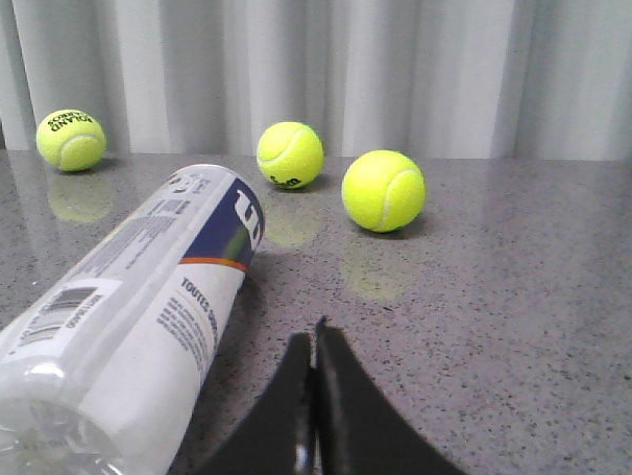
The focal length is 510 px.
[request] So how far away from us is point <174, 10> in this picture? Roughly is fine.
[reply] I'd say 59cm.
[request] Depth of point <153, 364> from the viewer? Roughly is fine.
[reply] Point <153, 364> sits about 17cm away.
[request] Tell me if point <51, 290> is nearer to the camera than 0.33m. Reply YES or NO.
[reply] YES.
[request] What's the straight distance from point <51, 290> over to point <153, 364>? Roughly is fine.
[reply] My estimate is 6cm.
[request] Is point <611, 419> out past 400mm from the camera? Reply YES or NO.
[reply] NO.
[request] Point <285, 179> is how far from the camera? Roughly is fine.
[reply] It's about 50cm away.
